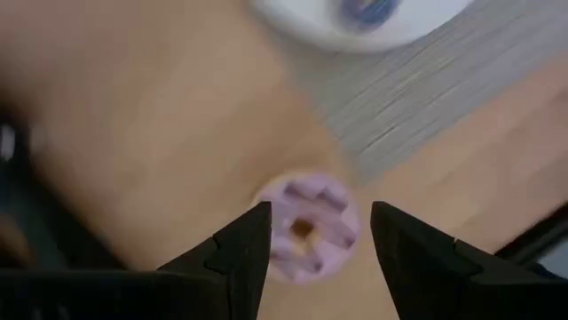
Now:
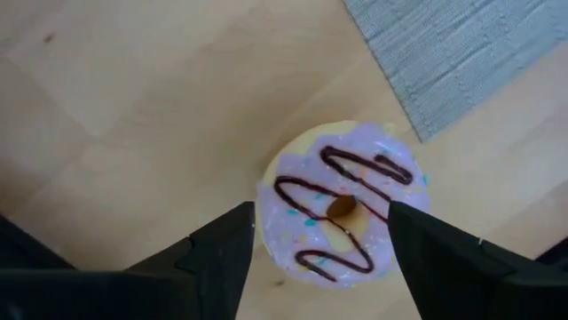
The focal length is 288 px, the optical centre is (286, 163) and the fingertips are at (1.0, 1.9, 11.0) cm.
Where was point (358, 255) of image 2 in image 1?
[312, 259]
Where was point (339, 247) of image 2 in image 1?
[298, 254]
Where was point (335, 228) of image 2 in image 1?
[296, 240]
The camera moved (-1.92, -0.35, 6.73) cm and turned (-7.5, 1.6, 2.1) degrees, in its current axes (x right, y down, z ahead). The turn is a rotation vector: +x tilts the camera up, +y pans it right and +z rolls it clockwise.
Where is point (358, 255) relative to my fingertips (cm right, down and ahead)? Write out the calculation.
In image 1: (312, 259)
Lens distortion: small
With the camera's turn undone = (312, 259) rotated by (7.5, -1.6, -2.1) degrees = (306, 218)
Parallax in x = 306 - 358 = -52 px
Pixels from centre = 306 - 286 = 20 px
Depth = (focal length * move right - pixels from centre * move ahead) / parallax = (288 * (-1.92) - 20 * 6.73) / (-52) = (-552.96 - 134.6) / (-52) = -687.56 / (-52) = 13.2 cm
Right of the camera = (x - centre x) * depth / focal length = (358 - 286) * 13.2 / 288 = 3.3 cm
Down from the camera = (y - centre y) * depth / focal length = (255 - 163) * 13.2 / 288 = 4.2 cm
Offset = (right, down, depth) - fingertips = (3.3, 4.2, 13.2) - (1.0, 1.9, 11.0) = (2.3, 2.3, 2.2) cm
Between the fingers? no
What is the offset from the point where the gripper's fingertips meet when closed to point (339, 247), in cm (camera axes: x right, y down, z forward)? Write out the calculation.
In image 1: (298, 254)
Lens distortion: small
With the camera's turn undone = (298, 254) rotated by (7.5, -1.6, -2.1) degrees = (292, 214)
Parallax in x = 292 - 339 = -47 px
Pixels from centre = 292 - 286 = 6 px
Depth = (focal length * move right - pixels from centre * move ahead) / parallax = (288 * (-1.92) - 6 * 6.73) / (-47) = (-552.96 - 40.38) / (-47) = -593.34 / (-47) = 12.6 cm
Right of the camera = (x - centre x) * depth / focal length = (339 - 286) * 12.6 / 288 = 2.3 cm
Down from the camera = (y - centre y) * depth / focal length = (247 - 163) * 12.6 / 288 = 3.7 cm
Offset = (right, down, depth) - fingertips = (2.3, 3.7, 12.6) - (1.0, 1.9, 11.0) = (1.3, 1.8, 1.6) cm
Between the fingers? no
